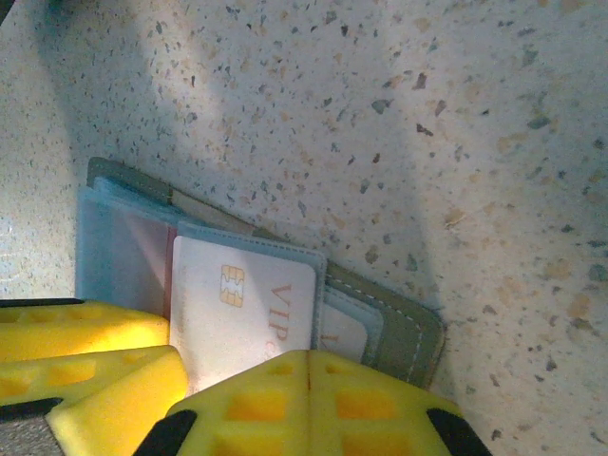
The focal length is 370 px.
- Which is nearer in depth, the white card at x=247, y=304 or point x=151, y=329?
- The white card at x=247, y=304
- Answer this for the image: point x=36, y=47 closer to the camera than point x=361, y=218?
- Nope
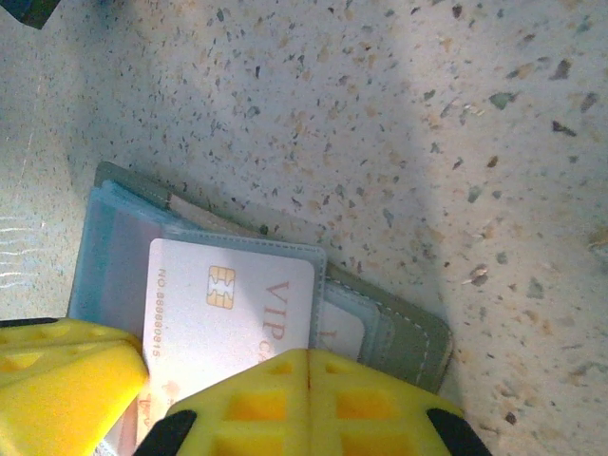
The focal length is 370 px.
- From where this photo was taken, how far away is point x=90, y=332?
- About 12.0 centimeters
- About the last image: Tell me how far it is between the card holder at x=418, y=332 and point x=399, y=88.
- About 5.4 centimeters
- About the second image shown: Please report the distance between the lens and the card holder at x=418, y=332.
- About 8.0 centimeters
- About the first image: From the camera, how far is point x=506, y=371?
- About 7.2 centimeters
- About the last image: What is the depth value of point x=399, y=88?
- About 8.4 centimeters
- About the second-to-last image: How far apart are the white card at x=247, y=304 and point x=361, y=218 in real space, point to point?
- About 4.1 centimeters
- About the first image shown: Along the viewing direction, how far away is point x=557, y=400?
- About 6.7 centimeters
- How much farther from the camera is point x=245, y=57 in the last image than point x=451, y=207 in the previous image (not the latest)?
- 4.1 centimeters
